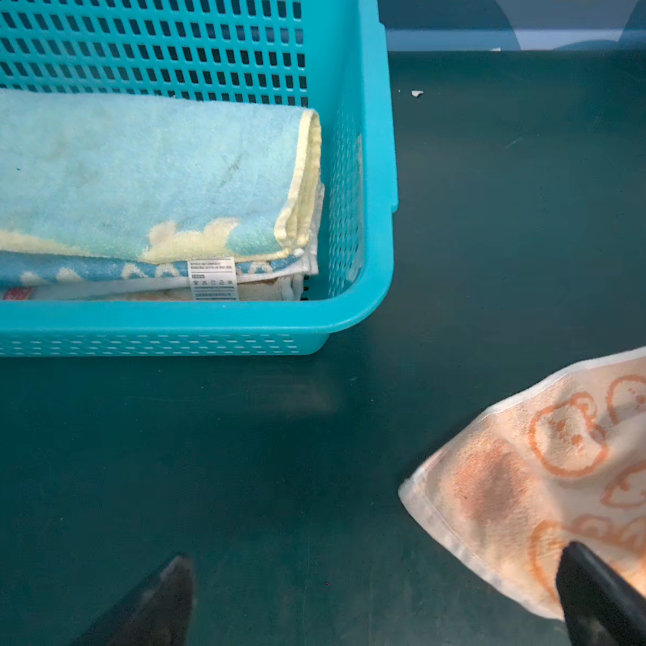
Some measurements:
The teal basket located at <142, 324> is the target; the vertical direction the folded towels located at <88, 179> needs to travel in the image is down.
Horizontal side of the fingertips where the teal basket located at <142, 324> appears: left
In order to be centred horizontally, the folded towels located at <88, 179> would have to be shifted to the right.
